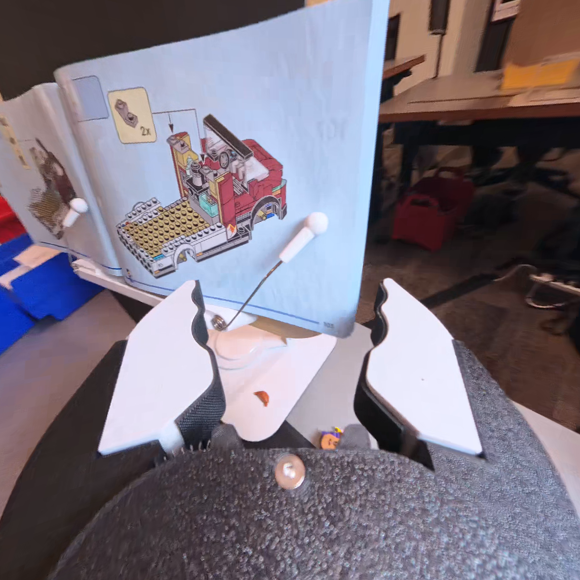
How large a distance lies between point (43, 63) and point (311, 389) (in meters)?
0.336

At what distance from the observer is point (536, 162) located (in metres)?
1.373

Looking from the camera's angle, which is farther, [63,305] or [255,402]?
[63,305]

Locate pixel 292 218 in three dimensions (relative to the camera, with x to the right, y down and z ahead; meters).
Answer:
(0.001, -0.031, 0.112)

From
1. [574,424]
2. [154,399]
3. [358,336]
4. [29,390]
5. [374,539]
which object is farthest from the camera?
[574,424]

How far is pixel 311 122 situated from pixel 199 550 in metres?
0.118

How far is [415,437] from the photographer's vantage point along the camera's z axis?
0.194ft

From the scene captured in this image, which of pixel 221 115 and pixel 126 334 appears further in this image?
pixel 126 334

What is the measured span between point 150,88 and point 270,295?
10.8 centimetres

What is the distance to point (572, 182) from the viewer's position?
70.20 inches

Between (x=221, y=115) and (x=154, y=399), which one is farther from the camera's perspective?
(x=221, y=115)

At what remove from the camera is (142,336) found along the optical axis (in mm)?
87

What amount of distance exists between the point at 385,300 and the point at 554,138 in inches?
50.84

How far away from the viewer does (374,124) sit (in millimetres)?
89

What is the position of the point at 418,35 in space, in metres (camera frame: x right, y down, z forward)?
(1.332, -2.628, 2.665)

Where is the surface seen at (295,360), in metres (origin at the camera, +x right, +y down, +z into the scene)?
(0.006, 0.086, 0.306)

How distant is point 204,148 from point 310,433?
0.825ft

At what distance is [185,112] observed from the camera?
0.111m

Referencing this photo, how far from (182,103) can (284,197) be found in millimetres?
60

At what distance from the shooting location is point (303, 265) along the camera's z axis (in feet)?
0.393

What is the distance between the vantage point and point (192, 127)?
0.113 meters

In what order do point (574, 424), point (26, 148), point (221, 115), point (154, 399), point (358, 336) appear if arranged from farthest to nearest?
point (574, 424)
point (358, 336)
point (26, 148)
point (221, 115)
point (154, 399)

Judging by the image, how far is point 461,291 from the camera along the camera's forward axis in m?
1.268
